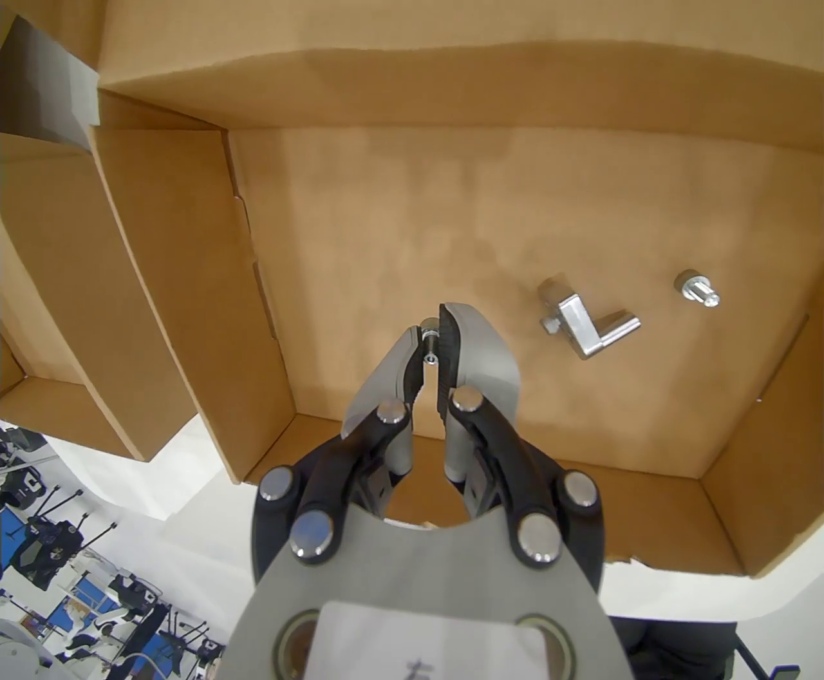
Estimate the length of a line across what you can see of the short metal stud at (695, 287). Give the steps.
Real span ≈ 2.1 cm
Edge pixels: (676, 277), (719, 300)
Span in the image = sqrt((719 - 676)^2 + (300 - 277)^2) = 49 px
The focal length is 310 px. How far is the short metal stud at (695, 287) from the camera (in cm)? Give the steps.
Distance from the camera = focal length * real span / span in the image = 310 * 2.1 / 49 = 13.3 cm
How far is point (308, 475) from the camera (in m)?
0.076
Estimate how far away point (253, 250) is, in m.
0.184
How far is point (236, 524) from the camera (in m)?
0.237
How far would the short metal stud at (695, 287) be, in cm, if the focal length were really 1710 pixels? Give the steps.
Distance from the camera = focal length * real span / span in the image = 1710 * 2.1 / 49 = 73.3 cm
